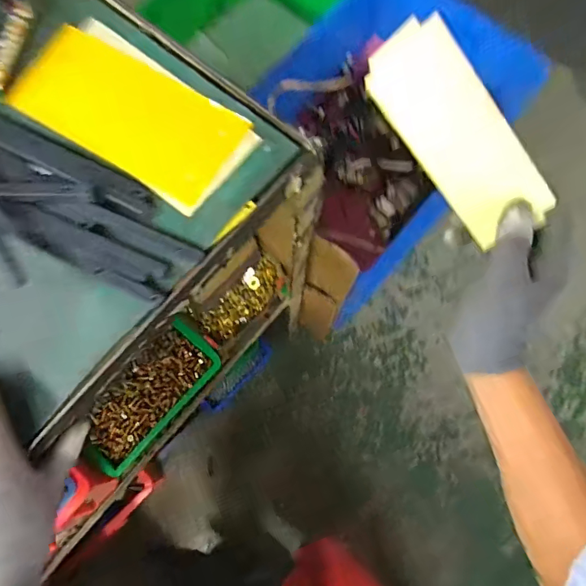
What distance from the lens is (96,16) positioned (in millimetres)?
485

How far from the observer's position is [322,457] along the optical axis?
1.054 metres

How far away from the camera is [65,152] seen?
42.0 centimetres

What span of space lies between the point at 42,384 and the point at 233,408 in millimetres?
712

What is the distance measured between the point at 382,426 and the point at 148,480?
0.556 metres

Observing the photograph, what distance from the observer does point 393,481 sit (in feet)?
3.397

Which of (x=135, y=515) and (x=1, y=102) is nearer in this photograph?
(x=1, y=102)

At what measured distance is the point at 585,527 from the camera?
0.361 m

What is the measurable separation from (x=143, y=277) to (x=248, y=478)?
783 millimetres

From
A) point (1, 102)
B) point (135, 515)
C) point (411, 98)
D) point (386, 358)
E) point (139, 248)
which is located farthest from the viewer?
point (386, 358)

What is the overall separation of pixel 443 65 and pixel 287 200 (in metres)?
0.181

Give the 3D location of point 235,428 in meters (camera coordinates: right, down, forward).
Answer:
(-0.136, 0.321, 1.039)

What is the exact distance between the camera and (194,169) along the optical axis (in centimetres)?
43.0

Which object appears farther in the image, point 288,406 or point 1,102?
point 288,406

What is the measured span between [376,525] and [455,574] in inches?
7.86

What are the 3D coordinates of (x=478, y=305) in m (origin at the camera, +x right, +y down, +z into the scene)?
(0.161, 0.012, 0.398)

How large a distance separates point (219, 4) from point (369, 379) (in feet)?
3.923

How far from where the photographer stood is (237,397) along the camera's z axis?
1047 mm

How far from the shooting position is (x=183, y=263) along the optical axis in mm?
393

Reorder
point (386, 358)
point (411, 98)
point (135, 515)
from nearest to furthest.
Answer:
point (411, 98) → point (135, 515) → point (386, 358)

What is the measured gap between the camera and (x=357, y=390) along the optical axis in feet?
3.635

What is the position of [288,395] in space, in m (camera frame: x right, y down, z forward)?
(-0.012, 0.250, 1.081)

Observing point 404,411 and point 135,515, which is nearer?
point 135,515
